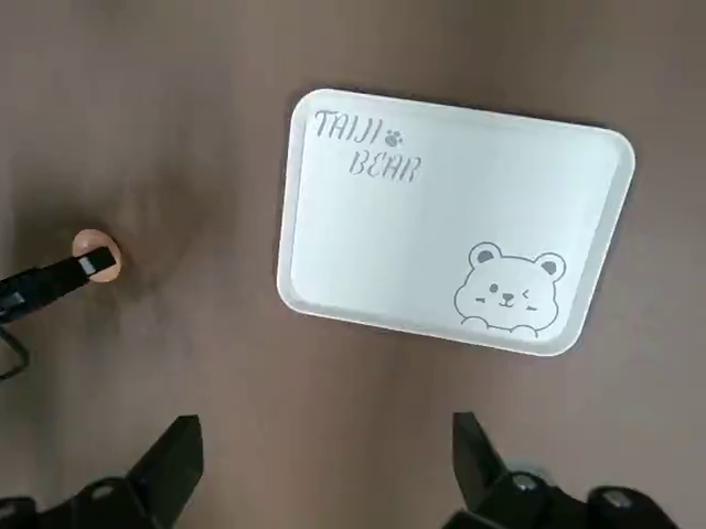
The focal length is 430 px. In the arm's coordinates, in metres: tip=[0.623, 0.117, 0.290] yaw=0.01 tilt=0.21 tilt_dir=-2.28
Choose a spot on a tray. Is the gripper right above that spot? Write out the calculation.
Tray: pixel (449, 223)
Going straight down, the gripper lands at: (385, 245)
Offset right in the picture ≈ 0.061 m
Offset up in the picture ≈ 0.023 m
Picture right, in the arm's axes = (cos(yaw), sin(yaw)) = (cos(0.01), sin(0.01)) = (1.000, 0.010)
Picture up, in the arm's axes = (-sin(yaw), cos(yaw)) = (-0.010, 1.000)
Move = offset right × picture right + offset up × picture up = 0.061 × (1.000, 0.010) + 0.023 × (-0.010, 1.000) = (0.061, 0.024) m
Target = tip + move = (0.623, 0.117) + (0.061, 0.024) = (0.684, 0.141) m
Length of the move = √(0.061² + 0.024²) = 0.066 m
Lined up (within 0.02 m)? 0.066 ≥ 0.02, so no
